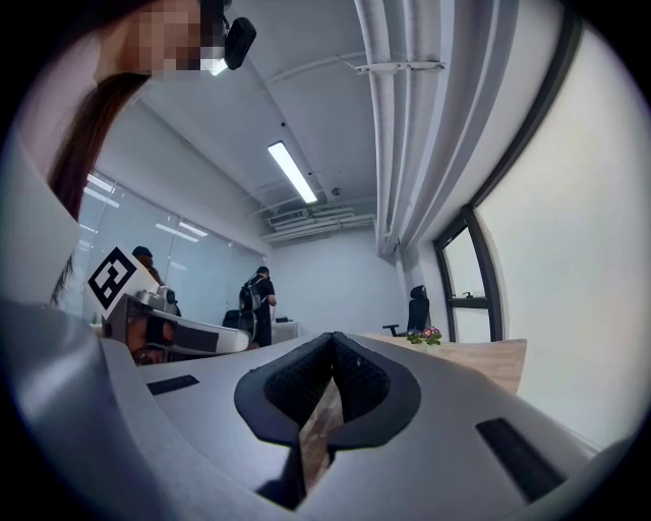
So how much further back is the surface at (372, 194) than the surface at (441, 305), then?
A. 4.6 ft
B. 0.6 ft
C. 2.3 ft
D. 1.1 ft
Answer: A. 4.6 ft
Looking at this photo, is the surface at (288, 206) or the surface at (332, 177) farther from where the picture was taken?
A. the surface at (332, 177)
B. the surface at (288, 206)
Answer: B. the surface at (288, 206)
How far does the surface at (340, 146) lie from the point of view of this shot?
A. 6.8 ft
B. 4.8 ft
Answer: A. 6.8 ft
